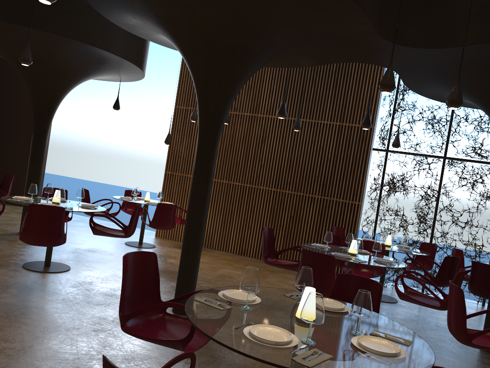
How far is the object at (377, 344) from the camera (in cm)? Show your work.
Edge pixels: (352, 338), (399, 353)
Physical span ≈ 30.4 cm
Span in the image = √((399 − 352)² + (353 − 338)²) = 49 px
Focal length ≈ 420 px
Distance = focal length × physical span ÷ span in the image = 420 × 30.4 ÷ 49 = 260.6 cm
